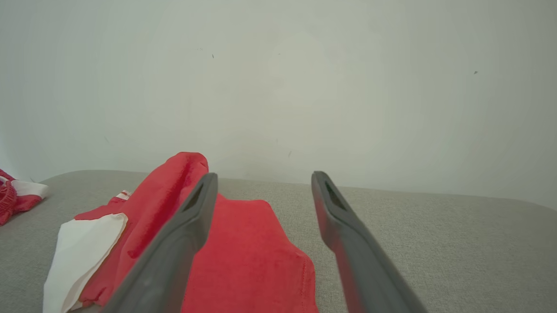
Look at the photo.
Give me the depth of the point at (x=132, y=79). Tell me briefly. The point at (x=132, y=79) sits 25.2 in from the camera.
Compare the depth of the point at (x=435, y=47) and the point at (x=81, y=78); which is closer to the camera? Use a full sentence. Between the point at (x=435, y=47) and the point at (x=81, y=78), the one that comes first in depth is the point at (x=435, y=47).
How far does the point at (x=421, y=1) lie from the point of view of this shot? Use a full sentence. The point at (x=421, y=1) appears at a camera distance of 18.3 in.
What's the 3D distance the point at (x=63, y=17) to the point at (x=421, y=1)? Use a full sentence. The Euclidean distance from the point at (x=63, y=17) to the point at (x=421, y=1) measures 34.8 in.
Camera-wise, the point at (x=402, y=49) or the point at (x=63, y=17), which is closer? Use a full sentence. The nearer to the camera, of the point at (x=402, y=49) and the point at (x=63, y=17), is the point at (x=402, y=49).
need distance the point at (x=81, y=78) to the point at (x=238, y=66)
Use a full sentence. The 3D distance between the point at (x=81, y=78) and the point at (x=238, y=66) comes to 19.3 in.
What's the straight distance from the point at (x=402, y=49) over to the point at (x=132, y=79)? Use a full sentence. As the crow flies, the point at (x=402, y=49) to the point at (x=132, y=79) is 26.3 in.
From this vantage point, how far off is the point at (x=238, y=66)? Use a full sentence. From the viewpoint of this photo, the point at (x=238, y=66) is 22.6 in away.
